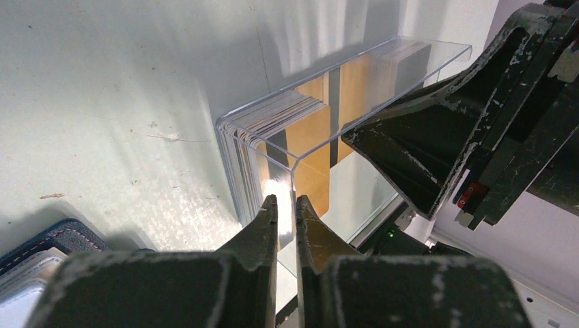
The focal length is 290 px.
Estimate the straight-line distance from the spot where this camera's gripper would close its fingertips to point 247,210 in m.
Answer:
0.051

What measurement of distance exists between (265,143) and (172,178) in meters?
0.055

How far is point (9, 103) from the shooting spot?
0.099m

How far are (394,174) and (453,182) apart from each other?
0.123ft

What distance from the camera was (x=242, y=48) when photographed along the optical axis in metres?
0.154

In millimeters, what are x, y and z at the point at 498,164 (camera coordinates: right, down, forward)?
(91, 0, 128)

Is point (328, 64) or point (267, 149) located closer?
point (267, 149)

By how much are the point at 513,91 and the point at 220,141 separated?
0.445 feet

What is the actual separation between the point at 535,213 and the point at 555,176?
59.8 cm

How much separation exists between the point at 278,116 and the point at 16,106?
4.13 inches

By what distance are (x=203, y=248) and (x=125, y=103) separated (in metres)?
0.107

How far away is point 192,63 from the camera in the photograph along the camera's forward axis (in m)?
0.138

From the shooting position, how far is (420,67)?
0.730 feet

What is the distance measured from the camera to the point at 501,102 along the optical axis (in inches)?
4.13

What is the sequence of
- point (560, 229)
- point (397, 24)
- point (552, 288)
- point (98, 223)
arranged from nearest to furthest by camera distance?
point (98, 223), point (397, 24), point (560, 229), point (552, 288)

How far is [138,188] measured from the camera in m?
0.144

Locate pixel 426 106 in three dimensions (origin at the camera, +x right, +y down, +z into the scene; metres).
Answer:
(0.064, -0.028, 0.140)

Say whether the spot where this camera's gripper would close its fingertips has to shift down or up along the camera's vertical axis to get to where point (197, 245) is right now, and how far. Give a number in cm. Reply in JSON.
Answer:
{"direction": "down", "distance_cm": 3.3}

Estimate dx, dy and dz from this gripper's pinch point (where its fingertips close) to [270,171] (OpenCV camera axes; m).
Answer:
(-0.009, -0.016, 0.004)

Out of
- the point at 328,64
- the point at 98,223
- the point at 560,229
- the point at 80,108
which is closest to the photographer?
the point at 80,108

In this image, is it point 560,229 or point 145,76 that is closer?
point 145,76

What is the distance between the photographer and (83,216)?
0.429 feet

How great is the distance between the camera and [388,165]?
0.583ft

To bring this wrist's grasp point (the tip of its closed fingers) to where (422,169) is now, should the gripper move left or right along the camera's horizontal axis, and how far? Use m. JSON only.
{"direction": "right", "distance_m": 0.073}

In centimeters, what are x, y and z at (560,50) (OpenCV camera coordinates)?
(8.5, -3.6, 9.2)

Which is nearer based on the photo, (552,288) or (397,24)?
(397,24)

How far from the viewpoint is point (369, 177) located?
339 millimetres
